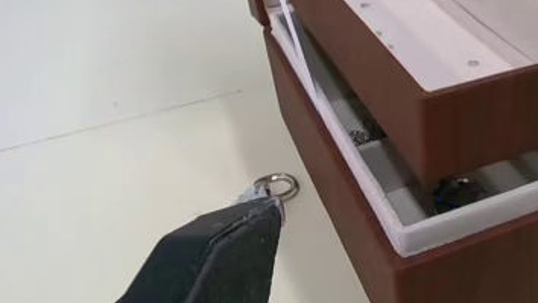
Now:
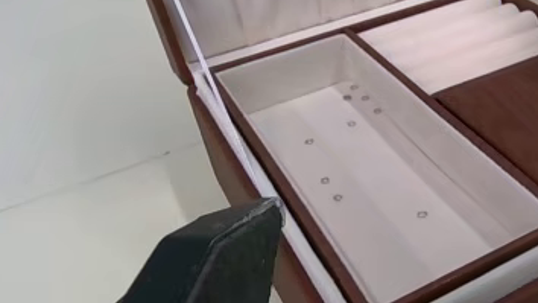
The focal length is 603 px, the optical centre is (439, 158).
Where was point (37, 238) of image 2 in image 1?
[123, 153]
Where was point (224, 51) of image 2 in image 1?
out of view
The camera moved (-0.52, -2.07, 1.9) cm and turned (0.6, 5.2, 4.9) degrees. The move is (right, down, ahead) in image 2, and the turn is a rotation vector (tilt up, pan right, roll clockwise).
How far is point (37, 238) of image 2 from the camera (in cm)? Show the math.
Match in image 1: (123, 153)
Lens distortion: too large to triangulate
Depth: about 26.6 cm
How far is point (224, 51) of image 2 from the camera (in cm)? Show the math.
Match in image 1: out of view, so can't triangulate
Depth: about 27.4 cm
